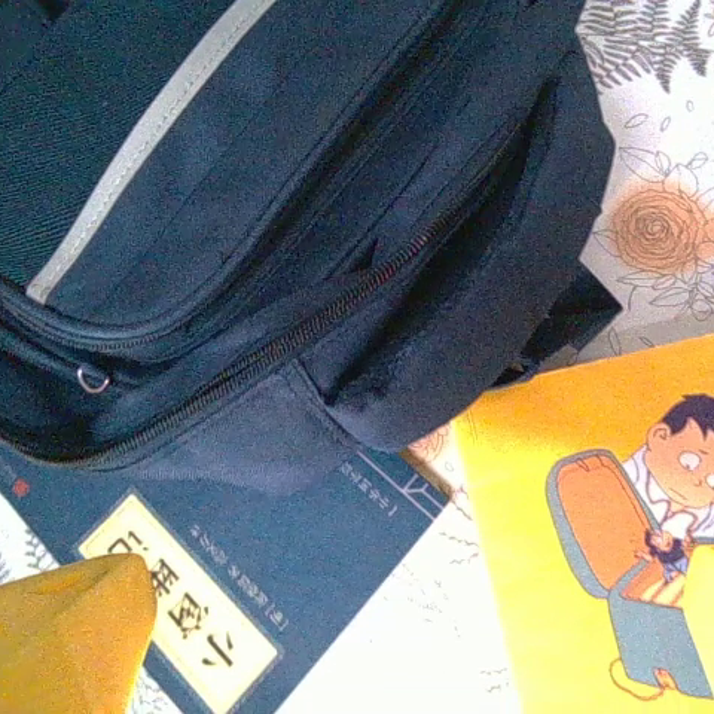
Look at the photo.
### Would shifting the yellow book at (676, 448) a little to the right in the picture bring it closer to the yellow label at (208, 604) there?
no

### Moving the yellow book at (676, 448) only sideways to close the gap with the navy booklet at (275, 551), does it go left or right?
left

### Does the yellow label at (208, 604) lie within pixel columns 0 to width / 2?
yes

